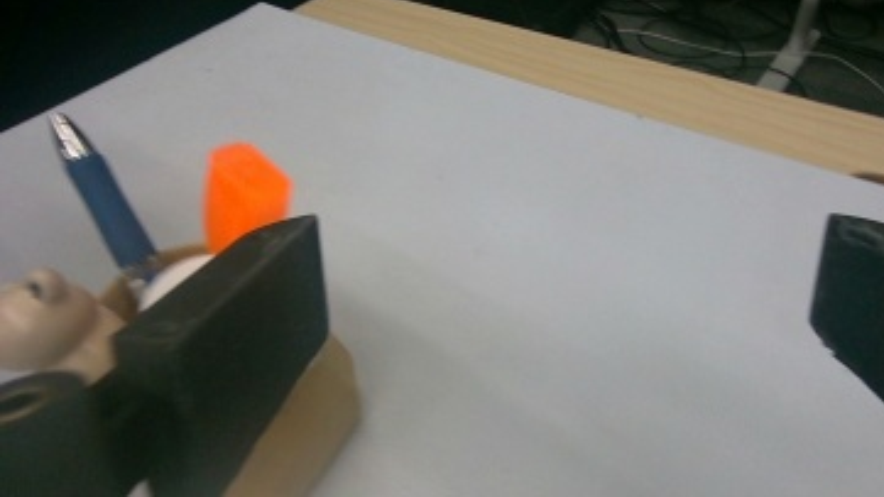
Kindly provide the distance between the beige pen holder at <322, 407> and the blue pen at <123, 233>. 8.6 cm
